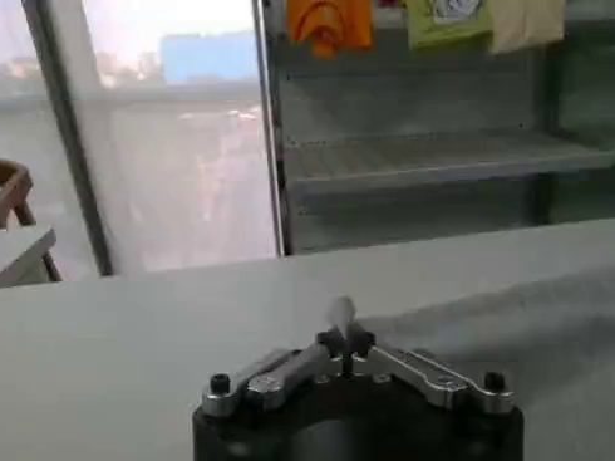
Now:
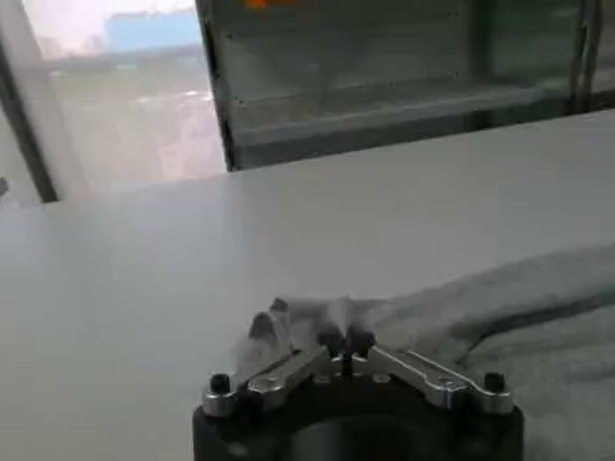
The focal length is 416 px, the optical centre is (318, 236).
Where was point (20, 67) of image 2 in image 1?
[81, 96]
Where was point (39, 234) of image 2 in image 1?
[82, 332]
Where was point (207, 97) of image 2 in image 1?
[258, 134]
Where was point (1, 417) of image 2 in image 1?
out of view
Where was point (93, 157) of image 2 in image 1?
[140, 187]
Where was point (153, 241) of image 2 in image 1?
[214, 369]
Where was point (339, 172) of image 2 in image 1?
[427, 275]
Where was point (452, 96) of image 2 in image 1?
[520, 154]
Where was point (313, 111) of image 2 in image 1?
[370, 161]
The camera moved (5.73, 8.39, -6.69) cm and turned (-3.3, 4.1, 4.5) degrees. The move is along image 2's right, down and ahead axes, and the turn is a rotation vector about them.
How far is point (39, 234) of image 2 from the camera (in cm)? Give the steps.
Match in image 1: (82, 332)
Lens distortion: small
Without the rotation = (82, 332) rotated by (3.3, -4.1, -4.5) degrees = (52, 331)
Shift in y = 331 - 234 = 97 px
Pixels from centre = 331 - 236 = 95 px
Depth = (focal length * move down - pixels from centre * move ahead) / shift = (416 * 8.39 - 95 * (-6.69)) / 97 = (3490.24 - (-635.55)) / 97 = 4125.79 / 97 = 42.5 cm
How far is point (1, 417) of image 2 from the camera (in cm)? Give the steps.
Match in image 1: out of view, so can't triangulate
Depth ~ 20.7 cm
